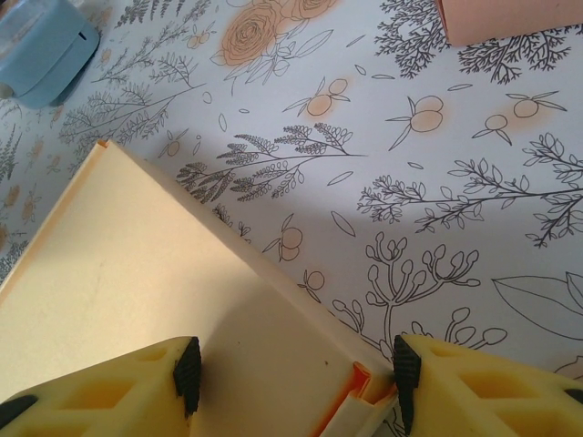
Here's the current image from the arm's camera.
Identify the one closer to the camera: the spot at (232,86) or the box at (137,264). The box at (137,264).
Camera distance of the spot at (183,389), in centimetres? 8.0 centimeters.
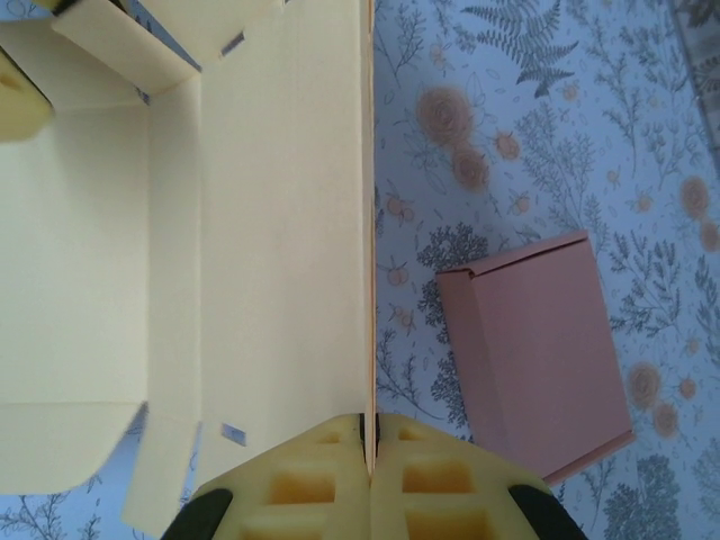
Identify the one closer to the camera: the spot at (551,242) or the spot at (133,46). The spot at (133,46).
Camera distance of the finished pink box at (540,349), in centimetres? 28.4 centimeters.
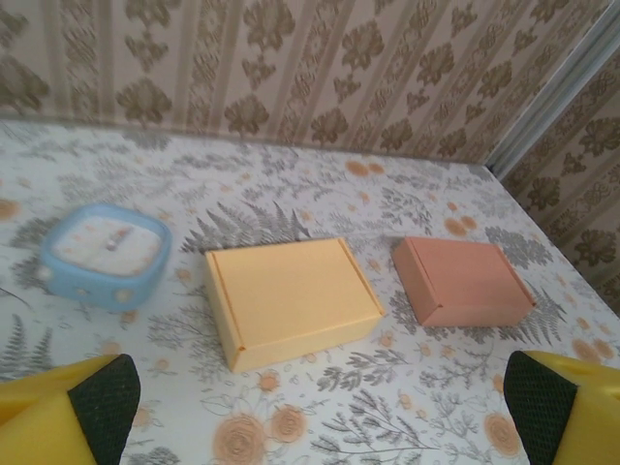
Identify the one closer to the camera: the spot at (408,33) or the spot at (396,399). The spot at (396,399).
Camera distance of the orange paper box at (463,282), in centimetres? 44.5 centimeters.
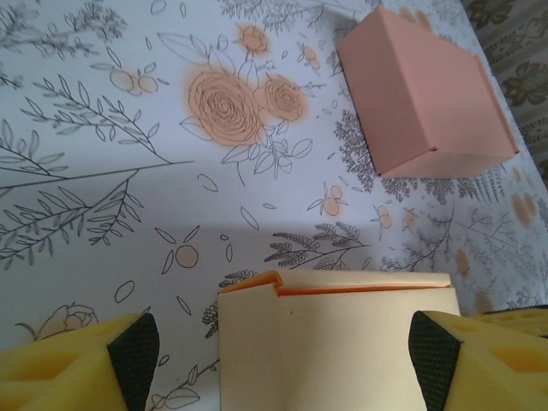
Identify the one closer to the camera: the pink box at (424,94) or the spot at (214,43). The spot at (214,43).
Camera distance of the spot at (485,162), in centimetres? 26.6 centimeters.
